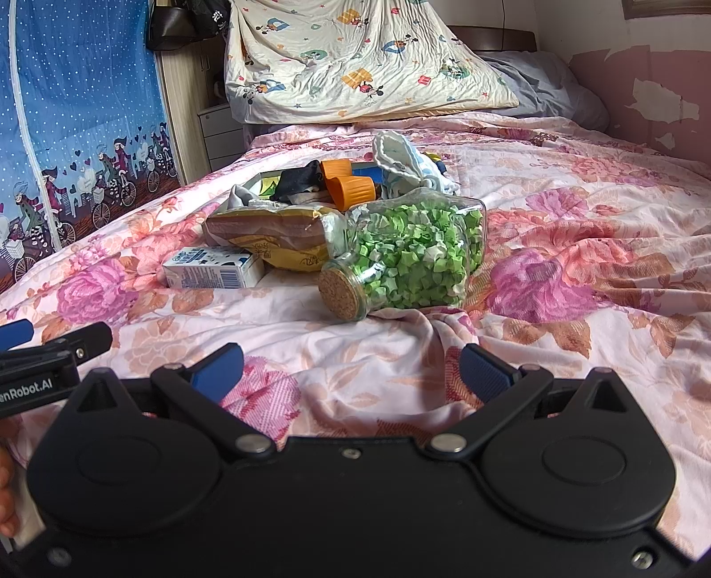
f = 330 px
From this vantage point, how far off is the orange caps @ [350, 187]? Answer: 391 millimeters
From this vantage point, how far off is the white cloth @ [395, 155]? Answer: 406 millimeters
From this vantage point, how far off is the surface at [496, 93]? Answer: 1097 millimeters
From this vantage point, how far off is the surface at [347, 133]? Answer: 1151 millimeters
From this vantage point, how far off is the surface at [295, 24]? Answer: 1232 millimeters
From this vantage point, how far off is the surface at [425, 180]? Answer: 382 millimeters
